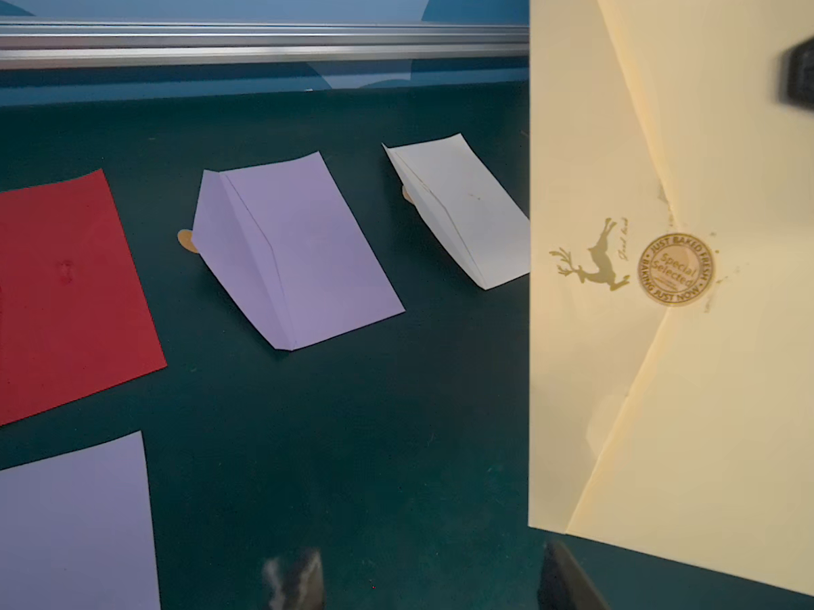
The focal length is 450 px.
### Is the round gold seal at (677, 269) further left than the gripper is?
No

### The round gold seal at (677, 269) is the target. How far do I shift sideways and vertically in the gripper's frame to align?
Right: 8.6 centimetres / up: 2.4 centimetres

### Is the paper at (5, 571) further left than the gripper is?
Yes

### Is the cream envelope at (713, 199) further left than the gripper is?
No

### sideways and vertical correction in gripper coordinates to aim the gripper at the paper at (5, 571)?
Left: 24.9 centimetres / down: 16.3 centimetres

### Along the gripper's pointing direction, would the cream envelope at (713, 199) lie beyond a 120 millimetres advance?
No

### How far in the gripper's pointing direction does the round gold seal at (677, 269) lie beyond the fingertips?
About 8.3 centimetres

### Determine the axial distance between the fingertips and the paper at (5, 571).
About 10.6 centimetres

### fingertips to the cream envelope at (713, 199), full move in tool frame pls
Right: 9.3 centimetres / up: 4.7 centimetres / forward: 8.5 centimetres

